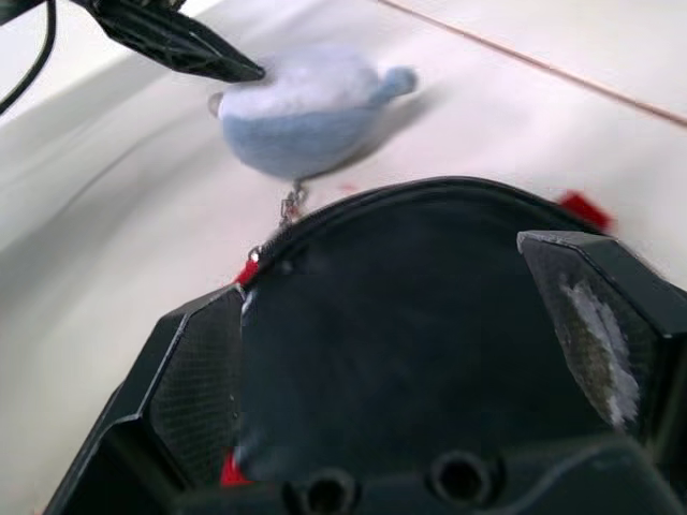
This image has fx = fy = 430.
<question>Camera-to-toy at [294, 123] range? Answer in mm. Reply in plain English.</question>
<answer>From where the picture was taken, the toy at [294, 123] is about 215 millimetres away.</answer>
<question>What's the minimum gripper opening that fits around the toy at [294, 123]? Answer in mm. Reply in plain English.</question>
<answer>Side to side, the width of the toy at [294, 123] is about 86 millimetres.</answer>
